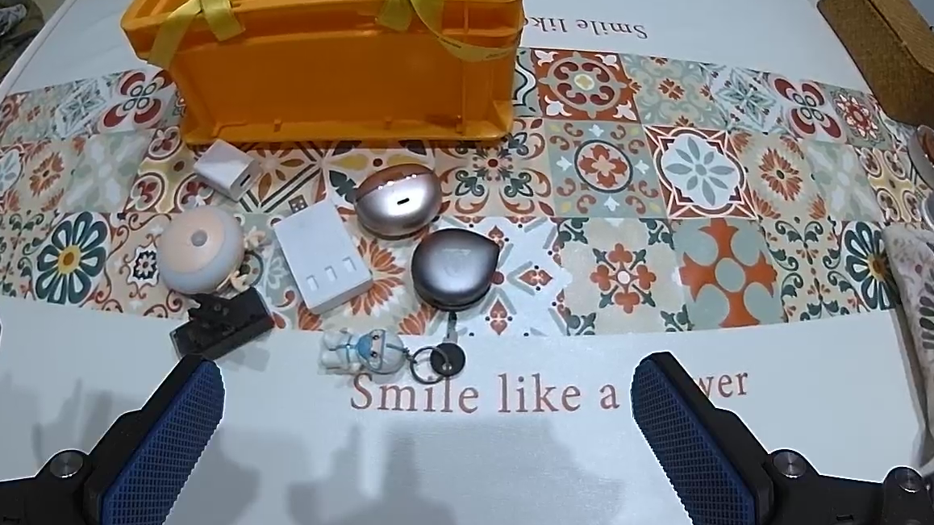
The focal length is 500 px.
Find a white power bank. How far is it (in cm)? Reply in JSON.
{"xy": [323, 268], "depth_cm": 33.0}
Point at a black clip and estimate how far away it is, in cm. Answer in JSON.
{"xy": [222, 324], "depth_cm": 29.9}
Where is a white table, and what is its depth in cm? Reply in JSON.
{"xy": [419, 508], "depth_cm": 26.0}
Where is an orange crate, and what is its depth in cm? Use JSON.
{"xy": [340, 42], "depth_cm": 31.6}
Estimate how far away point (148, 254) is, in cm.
35.9
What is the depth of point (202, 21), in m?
0.293
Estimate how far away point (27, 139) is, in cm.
45.0
